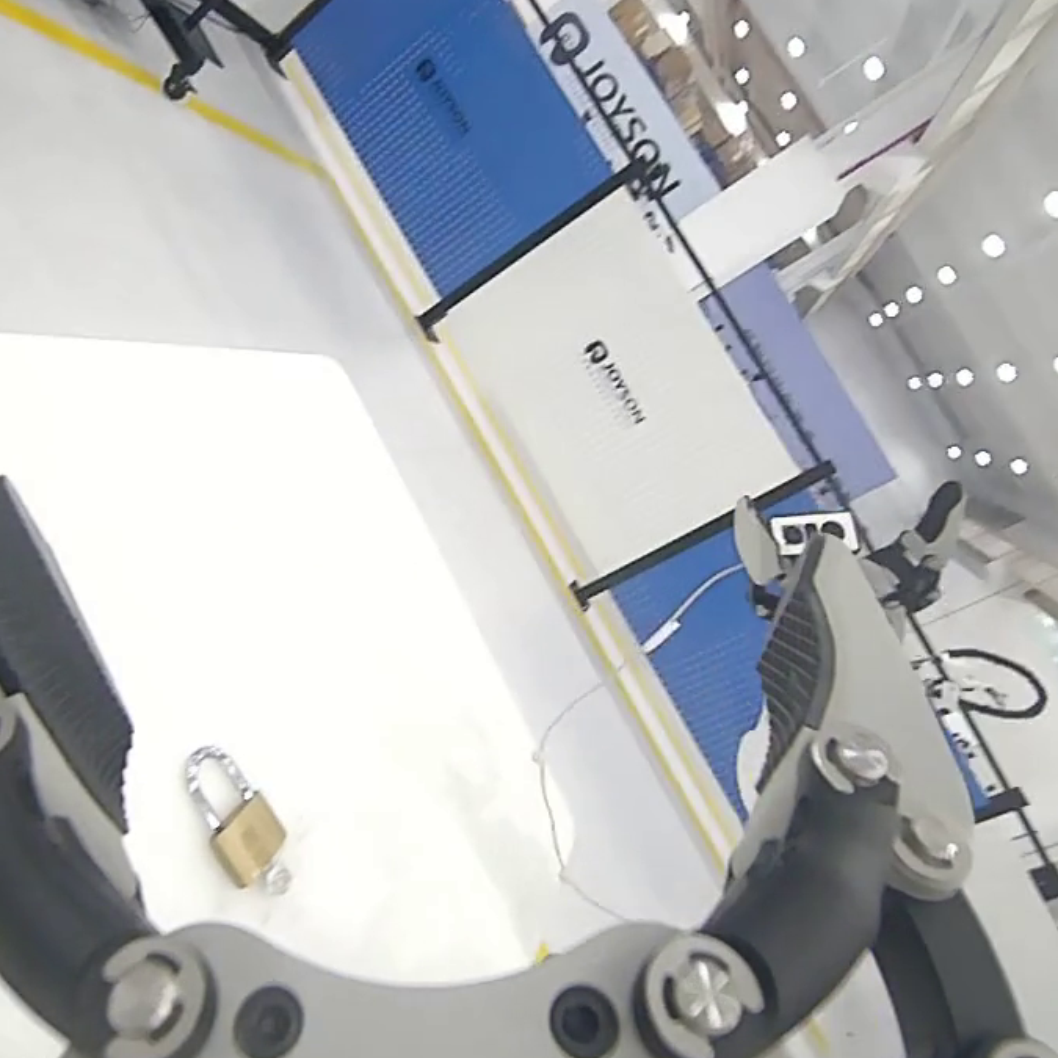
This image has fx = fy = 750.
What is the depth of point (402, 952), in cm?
49.7
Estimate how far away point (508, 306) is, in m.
3.108
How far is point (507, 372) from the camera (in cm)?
317.9
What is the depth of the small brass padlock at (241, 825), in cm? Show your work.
Real size ≈ 9.4 cm
Endpoints: (203, 748), (275, 892)
Size in the image = sqrt((275 - 203)^2 + (892 - 748)^2) = 161 px
Distance = focal length * real size / size in the image = 750 * 9.4 / 161 = 43.8 cm
